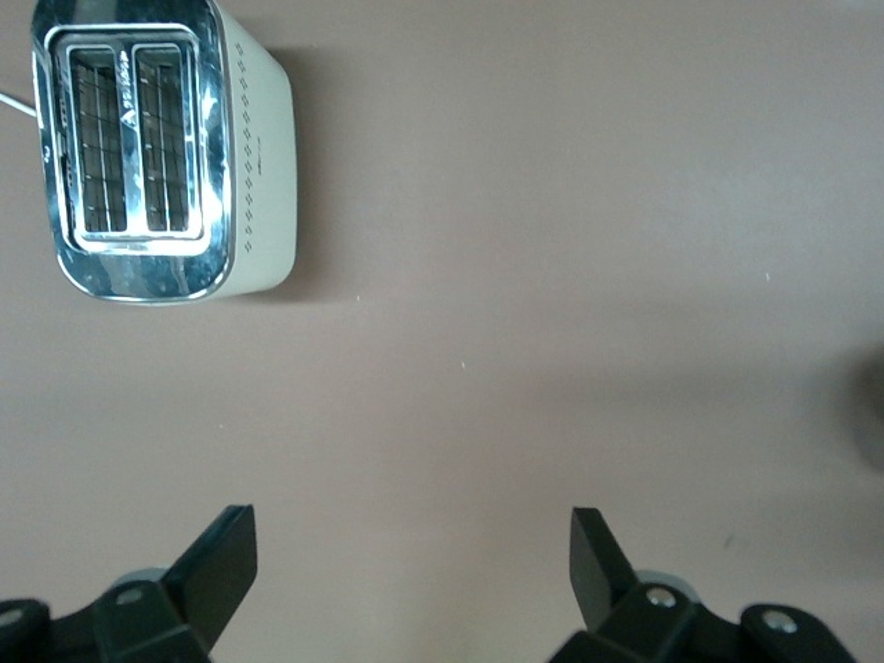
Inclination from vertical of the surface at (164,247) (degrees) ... 86
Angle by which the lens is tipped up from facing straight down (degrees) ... 9
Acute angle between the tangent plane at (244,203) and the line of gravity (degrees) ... 2
